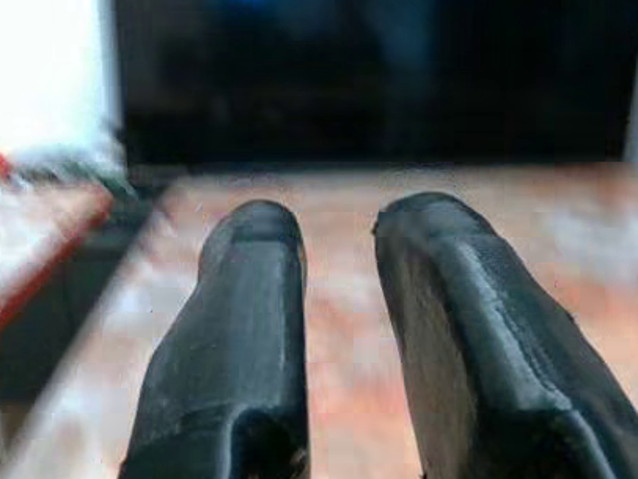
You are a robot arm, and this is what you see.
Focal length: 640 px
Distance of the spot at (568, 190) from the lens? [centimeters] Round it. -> 89 centimeters
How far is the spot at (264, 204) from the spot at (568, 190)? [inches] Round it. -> 34 inches
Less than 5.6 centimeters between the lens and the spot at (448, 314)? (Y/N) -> N
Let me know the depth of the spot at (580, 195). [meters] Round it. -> 0.88 meters
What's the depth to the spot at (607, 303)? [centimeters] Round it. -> 52 centimeters
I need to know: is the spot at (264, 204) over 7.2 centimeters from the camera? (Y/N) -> Y
